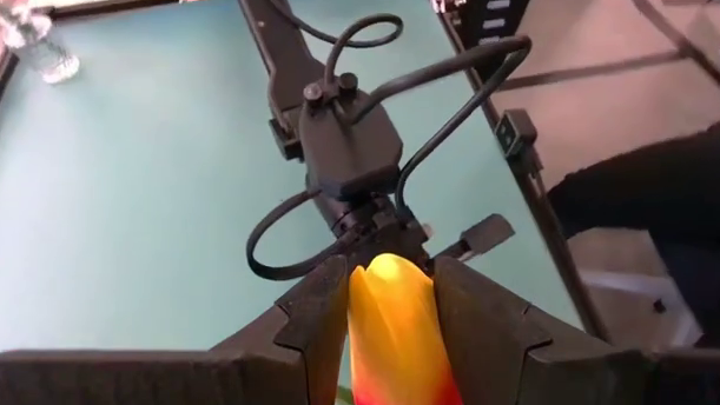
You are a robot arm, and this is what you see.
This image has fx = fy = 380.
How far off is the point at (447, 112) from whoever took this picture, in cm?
54.0
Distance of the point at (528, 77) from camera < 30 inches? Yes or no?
no
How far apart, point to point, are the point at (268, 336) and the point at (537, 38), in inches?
88.5
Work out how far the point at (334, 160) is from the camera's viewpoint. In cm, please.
23.6
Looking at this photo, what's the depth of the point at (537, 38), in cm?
193.0
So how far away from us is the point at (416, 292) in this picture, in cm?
10.1
